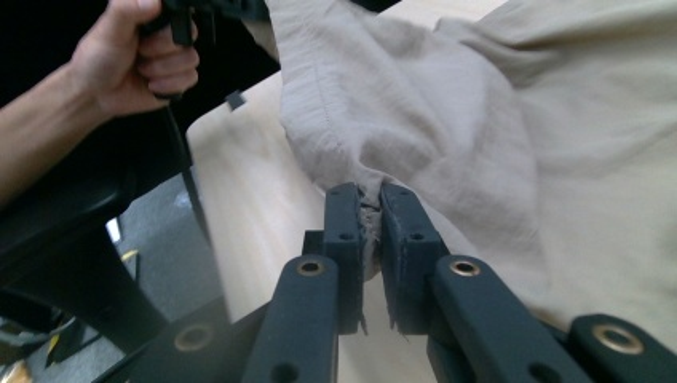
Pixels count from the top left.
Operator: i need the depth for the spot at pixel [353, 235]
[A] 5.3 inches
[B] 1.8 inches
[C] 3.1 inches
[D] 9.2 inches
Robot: [C] 3.1 inches
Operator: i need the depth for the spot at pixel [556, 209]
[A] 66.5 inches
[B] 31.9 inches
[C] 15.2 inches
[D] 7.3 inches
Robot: [D] 7.3 inches
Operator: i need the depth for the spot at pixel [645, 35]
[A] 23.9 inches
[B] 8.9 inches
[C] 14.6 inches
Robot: [B] 8.9 inches
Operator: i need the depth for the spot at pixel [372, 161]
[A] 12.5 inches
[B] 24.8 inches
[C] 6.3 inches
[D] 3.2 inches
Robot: [C] 6.3 inches
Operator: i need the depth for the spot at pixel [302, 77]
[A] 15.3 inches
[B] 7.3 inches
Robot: [B] 7.3 inches
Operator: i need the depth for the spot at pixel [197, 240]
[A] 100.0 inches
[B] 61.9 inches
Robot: [B] 61.9 inches
